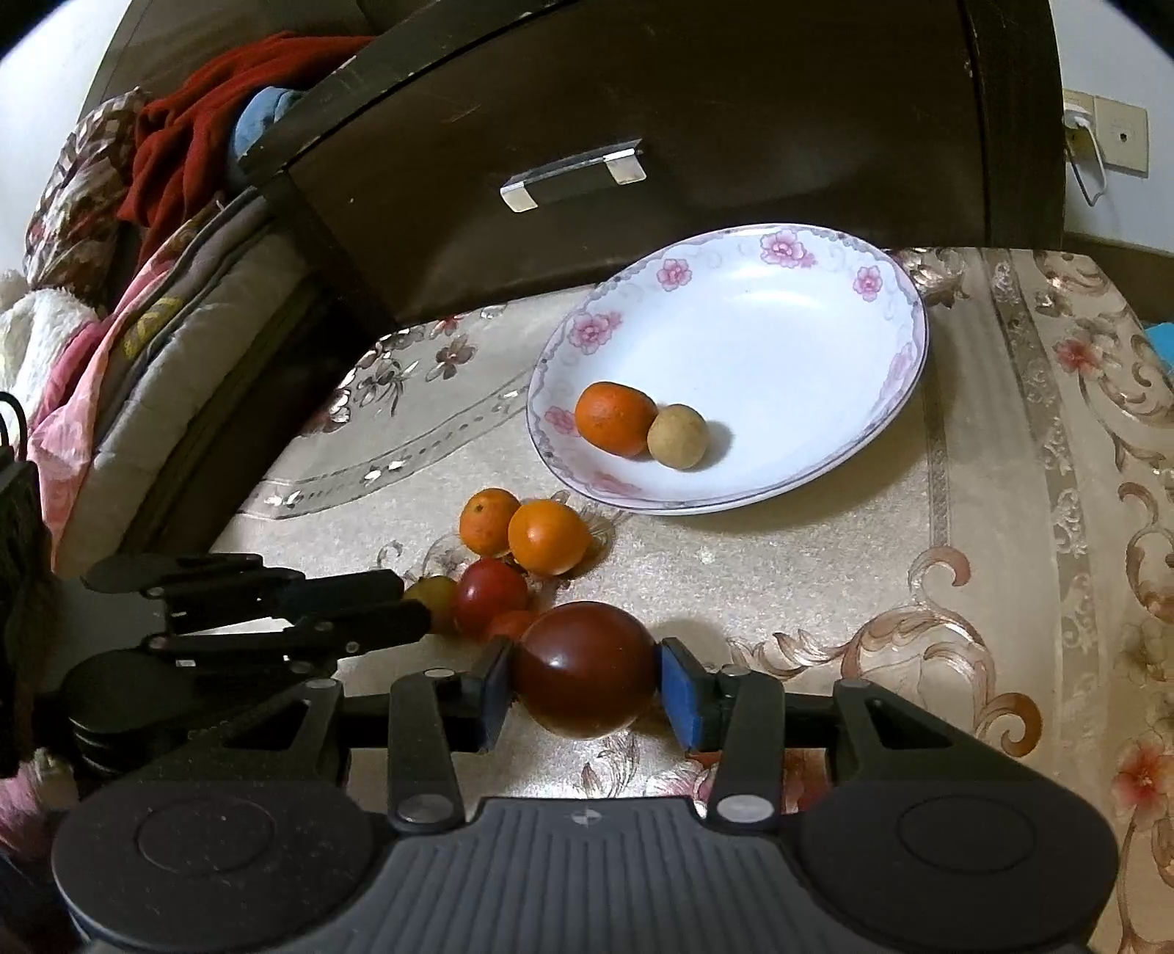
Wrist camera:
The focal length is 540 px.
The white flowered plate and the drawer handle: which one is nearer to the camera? Going with the white flowered plate.
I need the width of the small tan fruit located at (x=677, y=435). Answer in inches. Around 1.0 in, I'd say.
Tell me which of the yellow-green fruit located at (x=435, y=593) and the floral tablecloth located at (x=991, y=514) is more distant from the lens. the yellow-green fruit
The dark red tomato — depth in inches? It's roughly 4.9 in from the lens.
